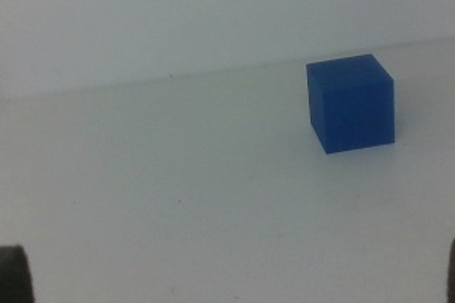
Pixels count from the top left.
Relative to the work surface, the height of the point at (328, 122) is 2.9 cm.
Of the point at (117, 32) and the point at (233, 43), the point at (233, 43) is lower.
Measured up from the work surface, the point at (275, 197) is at 0.0 cm.
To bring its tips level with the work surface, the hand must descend 17.9 cm.
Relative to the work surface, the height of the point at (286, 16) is 4.5 cm.
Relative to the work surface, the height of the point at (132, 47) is 3.8 cm.
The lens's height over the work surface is 25.9 cm.
